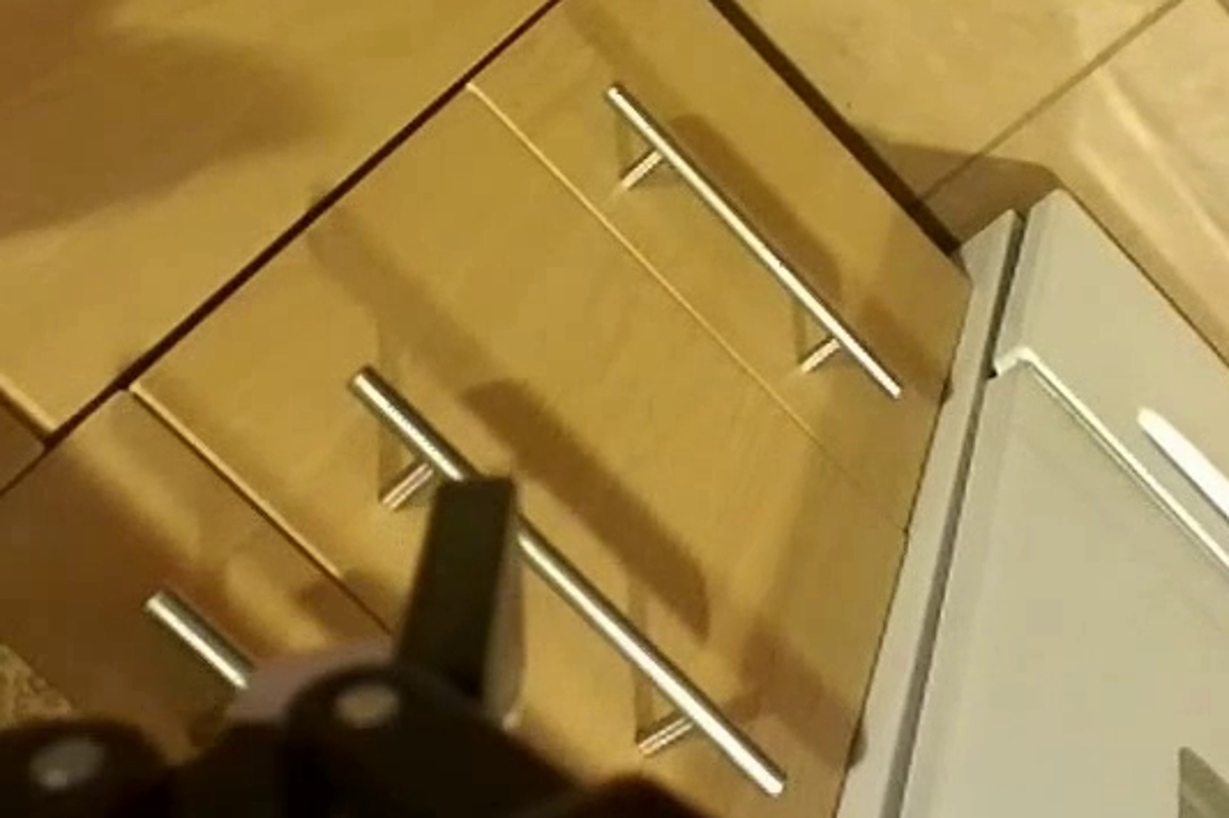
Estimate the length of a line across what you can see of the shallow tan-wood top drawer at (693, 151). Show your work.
True size ~ 30.4 cm
Endpoints: (558, 8), (937, 408)
Apparent size = sqrt((937 - 558)**2 + (408 - 8)**2) = 551 px
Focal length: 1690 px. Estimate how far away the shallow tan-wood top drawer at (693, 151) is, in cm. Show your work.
Distance from the camera = focal length * true size / apparent size = 1690 * 30.4 / 551 = 93.2 cm
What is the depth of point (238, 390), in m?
0.562
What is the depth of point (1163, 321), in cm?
115.0
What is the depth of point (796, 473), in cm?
79.3
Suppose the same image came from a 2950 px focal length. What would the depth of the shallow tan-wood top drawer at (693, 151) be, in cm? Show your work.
Distance from the camera = focal length * true size / apparent size = 2950 * 30.4 / 551 = 162.8 cm
